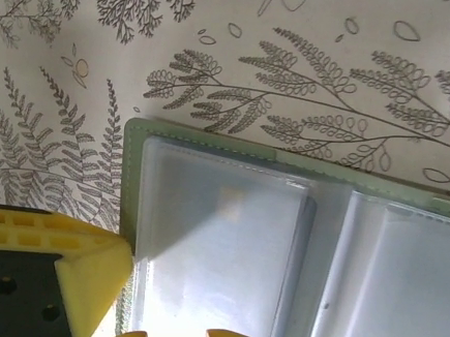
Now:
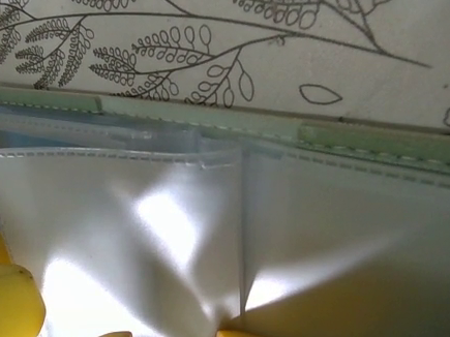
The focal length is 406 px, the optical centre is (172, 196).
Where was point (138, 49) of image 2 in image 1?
[306, 123]
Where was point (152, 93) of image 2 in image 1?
[309, 153]
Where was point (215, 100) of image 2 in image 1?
[359, 166]
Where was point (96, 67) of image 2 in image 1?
[267, 127]
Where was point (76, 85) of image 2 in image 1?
[244, 135]
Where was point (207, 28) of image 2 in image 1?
[364, 121]
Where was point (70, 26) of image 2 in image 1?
[252, 96]
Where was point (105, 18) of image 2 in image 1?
[284, 98]
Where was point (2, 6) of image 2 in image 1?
[193, 70]
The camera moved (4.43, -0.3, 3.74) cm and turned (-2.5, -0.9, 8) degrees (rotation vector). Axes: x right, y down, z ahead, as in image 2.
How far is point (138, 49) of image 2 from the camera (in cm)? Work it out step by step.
Match in image 1: (306, 123)
Lens distortion: small
Corrected for the turn = (306, 123) rotated by (2.5, 0.9, -8) degrees = (302, 85)
Disparity in x = 302 - 138 = 164 px
Pixels from centre = 302 - 172 = 130 px
Depth = (focal length × move right - pixels from centre × move ahead) / disparity = (406 × 4.43 - 130 × 3.74) / 164 = (1798.58 - 486.2) / 164 = 1312.38 / 164 = 8.0 cm
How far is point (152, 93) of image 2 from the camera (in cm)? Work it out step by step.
Match in image 1: (309, 153)
Lens distortion: small
Corrected for the turn = (309, 153) rotated by (2.5, 0.9, -8) degrees = (308, 115)
Disparity in x = 308 - 152 = 156 px
Pixels from centre = 308 - 172 = 136 px
Depth = (focal length × move right - pixels from centre × move ahead) / disparity = (406 × 4.43 - 136 × 3.74) / 156 = (1798.58 - 508.64) / 156 = 1289.94 / 156 = 8.3 cm
